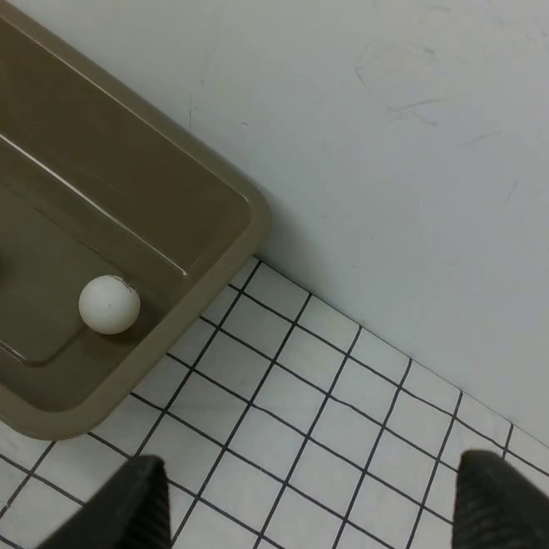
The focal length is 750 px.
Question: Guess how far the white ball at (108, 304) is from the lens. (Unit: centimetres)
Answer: 49.1 cm

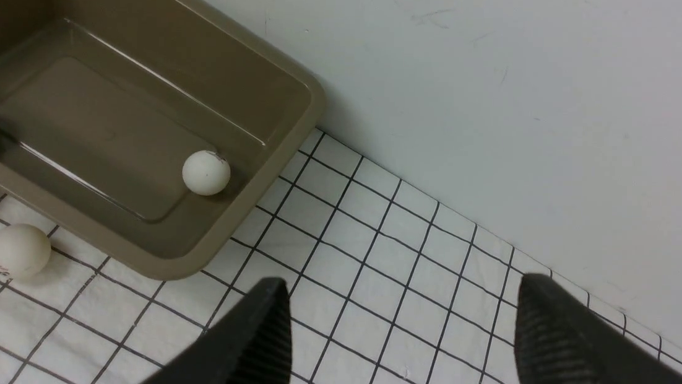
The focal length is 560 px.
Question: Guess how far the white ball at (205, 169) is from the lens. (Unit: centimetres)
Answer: 48.3 cm

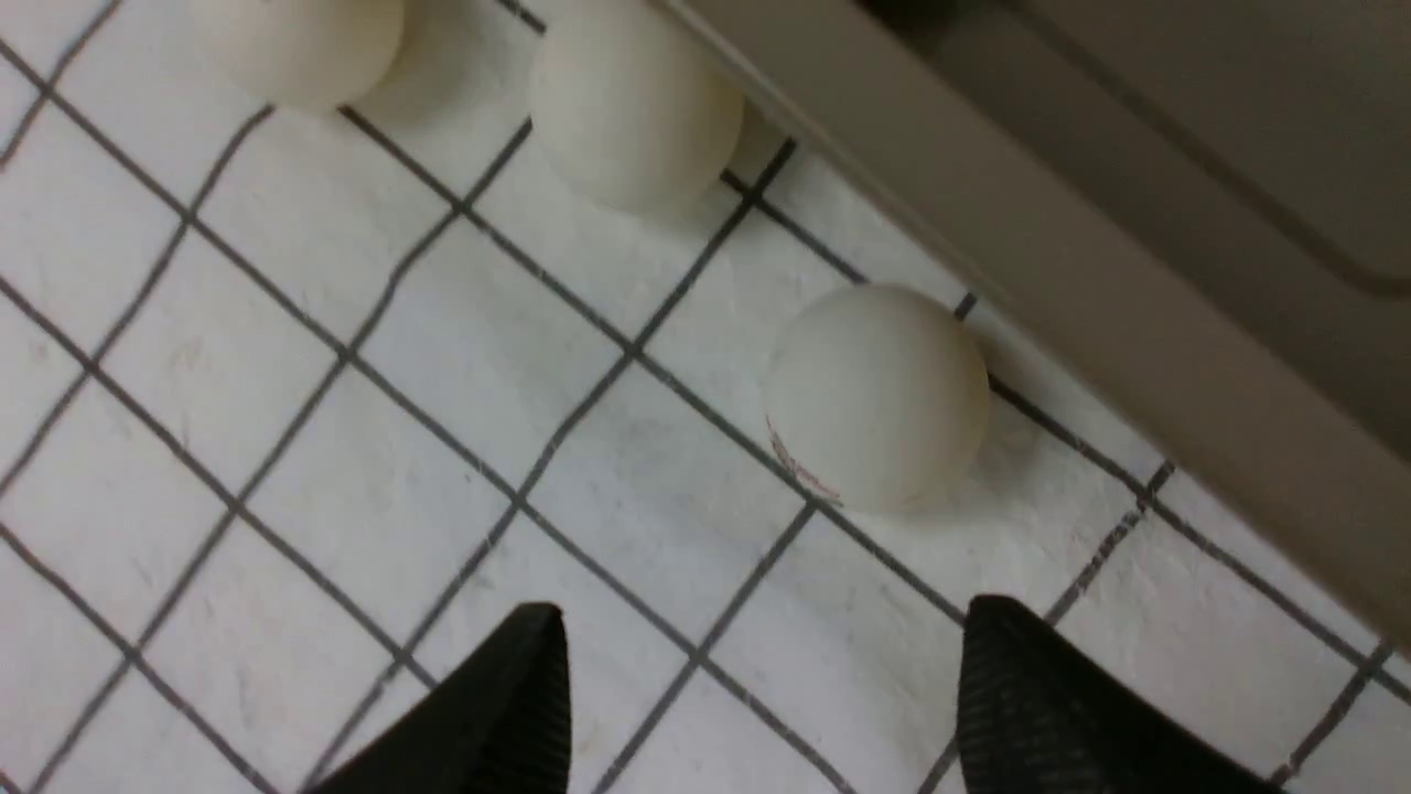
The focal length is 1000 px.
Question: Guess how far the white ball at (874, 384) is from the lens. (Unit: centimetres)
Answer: 17.0 cm

